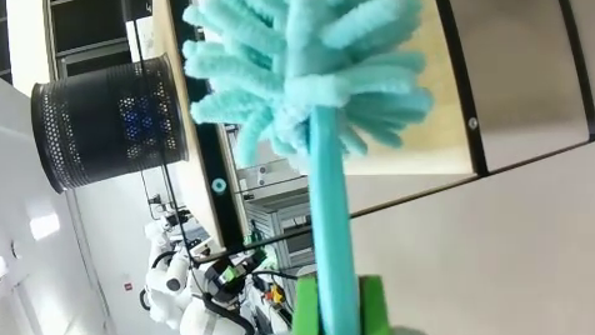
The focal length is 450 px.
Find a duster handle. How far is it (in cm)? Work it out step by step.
Pixel: (331, 210)
Endpoints: (318, 287), (358, 283)
Size in the image = sqrt((358 - 318)**2 + (287 - 283)**2) = 40 px
Physical size ~ 1.2 cm
Distance = focal length * physical size / size in the image = 450 * 1.2 / 40 = 13.5 cm
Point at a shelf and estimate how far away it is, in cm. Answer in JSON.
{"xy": [504, 48], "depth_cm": 44.3}
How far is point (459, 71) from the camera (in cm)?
30.1
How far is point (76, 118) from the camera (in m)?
0.279
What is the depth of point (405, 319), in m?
0.839
